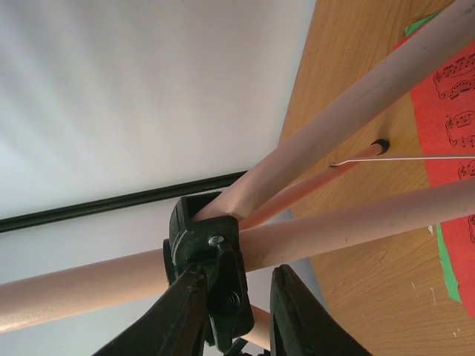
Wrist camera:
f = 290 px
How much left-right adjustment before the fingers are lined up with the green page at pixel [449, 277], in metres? Right: 0.226 m
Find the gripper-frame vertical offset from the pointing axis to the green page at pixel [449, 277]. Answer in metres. Down: 0.168 m
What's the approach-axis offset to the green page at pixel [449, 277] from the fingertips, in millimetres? 158 mm
